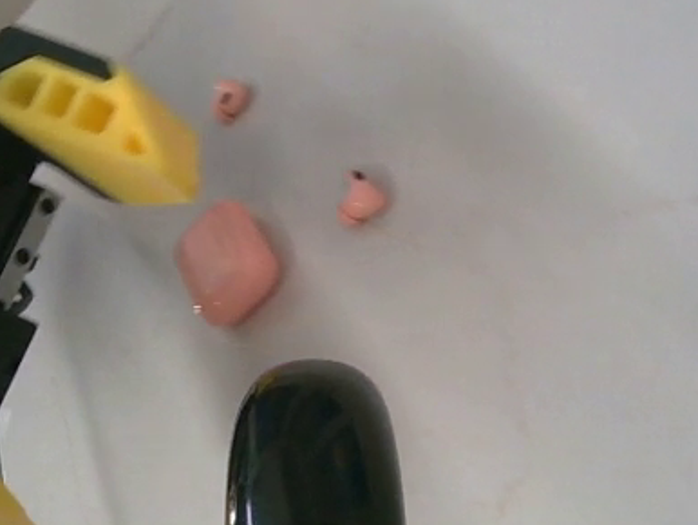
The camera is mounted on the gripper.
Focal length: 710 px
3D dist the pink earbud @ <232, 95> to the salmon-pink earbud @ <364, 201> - 126 millimeters
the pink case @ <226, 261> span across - 41 millimeters
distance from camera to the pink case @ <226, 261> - 314 millimeters
